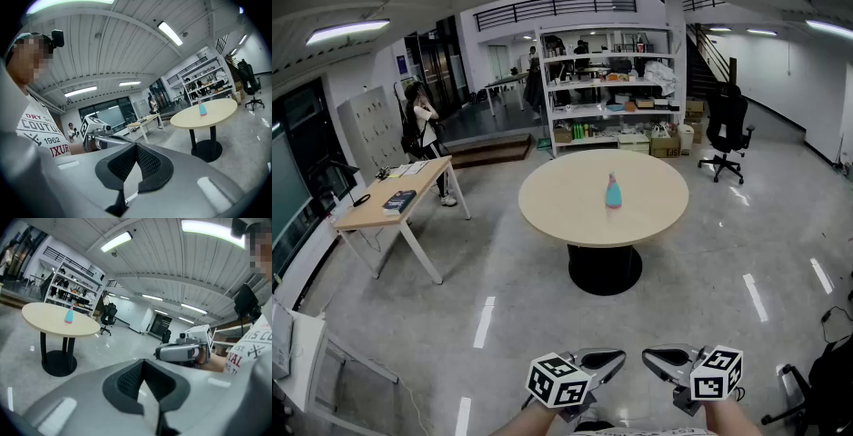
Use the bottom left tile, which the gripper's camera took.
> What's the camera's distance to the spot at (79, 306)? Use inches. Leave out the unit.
93.0
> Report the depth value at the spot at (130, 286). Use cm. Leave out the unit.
420.5
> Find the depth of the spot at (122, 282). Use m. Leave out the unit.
3.913
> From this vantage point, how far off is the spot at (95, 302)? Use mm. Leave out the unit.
2923
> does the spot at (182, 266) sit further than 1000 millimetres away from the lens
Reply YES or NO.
YES.
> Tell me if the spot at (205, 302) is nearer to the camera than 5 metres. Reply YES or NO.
YES.
